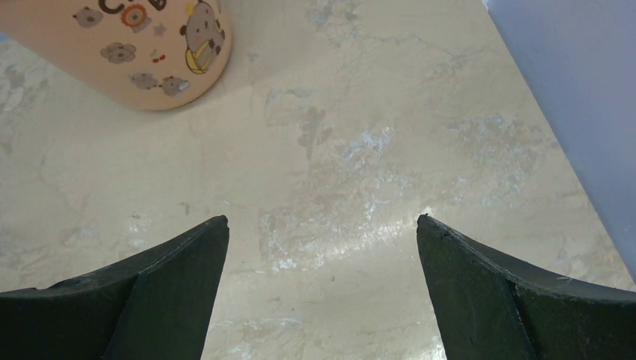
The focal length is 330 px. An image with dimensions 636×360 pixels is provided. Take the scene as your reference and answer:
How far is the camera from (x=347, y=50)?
1.496 ft

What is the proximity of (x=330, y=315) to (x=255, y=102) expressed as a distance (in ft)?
0.962

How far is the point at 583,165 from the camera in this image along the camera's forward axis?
0.388 m

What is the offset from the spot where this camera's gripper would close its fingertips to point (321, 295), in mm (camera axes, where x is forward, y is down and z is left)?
(232, 103, 1)

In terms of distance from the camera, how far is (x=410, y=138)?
16.41 inches

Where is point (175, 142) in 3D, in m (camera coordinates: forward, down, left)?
(0.446, -0.057, 0.204)

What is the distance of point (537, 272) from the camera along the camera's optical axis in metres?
0.087

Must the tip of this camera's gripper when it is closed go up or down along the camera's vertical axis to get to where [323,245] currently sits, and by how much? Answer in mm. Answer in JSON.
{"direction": "down", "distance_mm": 47}

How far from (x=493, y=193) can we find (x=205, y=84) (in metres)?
0.394

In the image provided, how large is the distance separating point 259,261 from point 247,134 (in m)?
0.168

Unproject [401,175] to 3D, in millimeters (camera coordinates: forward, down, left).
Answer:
(406, -12, -96)

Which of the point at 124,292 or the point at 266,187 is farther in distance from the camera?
the point at 266,187

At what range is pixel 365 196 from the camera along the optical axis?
404 millimetres

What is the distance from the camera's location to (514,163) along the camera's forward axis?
1.301 ft

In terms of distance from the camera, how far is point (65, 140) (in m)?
0.463

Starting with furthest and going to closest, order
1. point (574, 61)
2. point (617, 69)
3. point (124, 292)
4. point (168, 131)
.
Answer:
point (168, 131) > point (574, 61) > point (617, 69) > point (124, 292)

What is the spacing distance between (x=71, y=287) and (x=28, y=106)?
58.4 centimetres

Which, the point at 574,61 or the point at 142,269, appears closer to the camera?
the point at 142,269

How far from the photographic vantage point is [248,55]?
0.469m

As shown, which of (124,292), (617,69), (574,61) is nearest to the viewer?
(124,292)

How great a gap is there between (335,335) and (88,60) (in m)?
0.389

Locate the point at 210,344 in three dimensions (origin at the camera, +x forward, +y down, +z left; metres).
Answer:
(0.379, 0.187, 0.133)

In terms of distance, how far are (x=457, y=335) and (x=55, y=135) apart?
0.577 m

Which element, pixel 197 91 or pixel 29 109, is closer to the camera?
pixel 197 91

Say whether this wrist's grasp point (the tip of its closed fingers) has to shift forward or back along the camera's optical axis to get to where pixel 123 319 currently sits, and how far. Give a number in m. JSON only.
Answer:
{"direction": "back", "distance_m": 0.077}

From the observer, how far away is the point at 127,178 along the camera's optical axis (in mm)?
440

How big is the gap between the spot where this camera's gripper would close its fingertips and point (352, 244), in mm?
250
